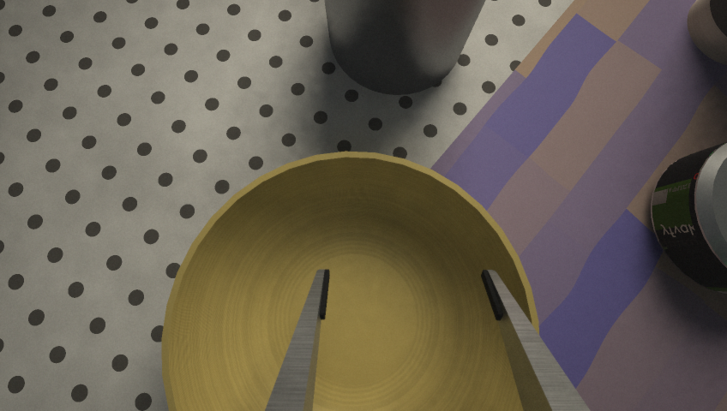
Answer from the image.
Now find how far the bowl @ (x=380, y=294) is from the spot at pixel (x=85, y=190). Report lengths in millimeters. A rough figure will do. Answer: about 187 millimeters
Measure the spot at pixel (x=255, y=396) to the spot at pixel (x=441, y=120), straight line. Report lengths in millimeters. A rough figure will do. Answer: about 187 millimeters
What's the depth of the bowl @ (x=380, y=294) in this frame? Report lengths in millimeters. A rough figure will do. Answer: about 185 millimeters
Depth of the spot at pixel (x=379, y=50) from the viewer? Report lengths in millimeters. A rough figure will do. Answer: about 172 millimeters
